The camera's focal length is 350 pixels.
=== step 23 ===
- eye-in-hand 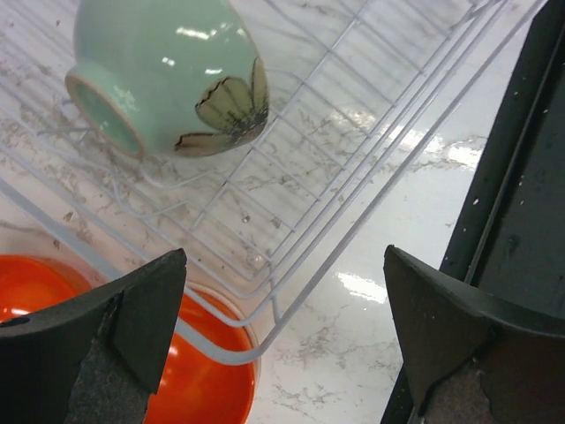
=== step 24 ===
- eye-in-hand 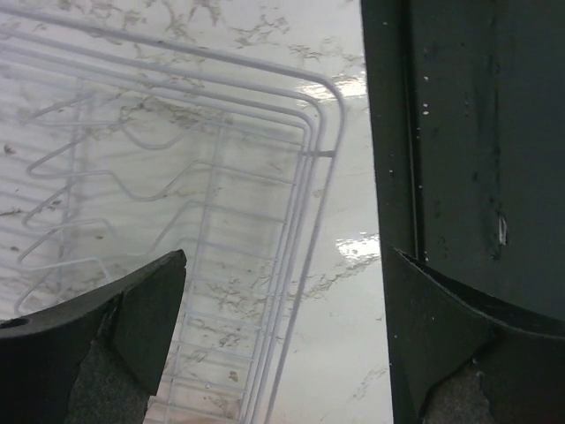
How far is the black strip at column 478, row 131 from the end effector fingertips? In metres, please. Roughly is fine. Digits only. 0.21
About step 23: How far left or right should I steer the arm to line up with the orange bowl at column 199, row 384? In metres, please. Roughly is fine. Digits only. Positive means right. -0.06
